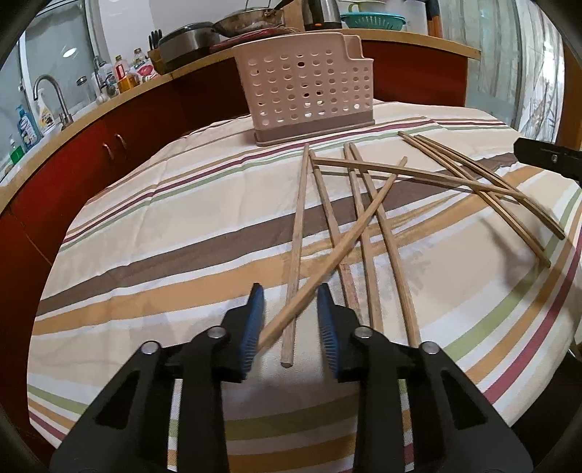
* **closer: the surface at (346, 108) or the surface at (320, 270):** surface at (320, 270)
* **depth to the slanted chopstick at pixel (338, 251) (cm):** 14.4
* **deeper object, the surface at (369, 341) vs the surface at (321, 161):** surface at (321, 161)
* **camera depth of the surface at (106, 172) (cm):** 50.5
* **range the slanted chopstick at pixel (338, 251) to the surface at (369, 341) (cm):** 8.0
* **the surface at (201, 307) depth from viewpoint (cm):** 13.8
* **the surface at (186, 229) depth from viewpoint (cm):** 19.6
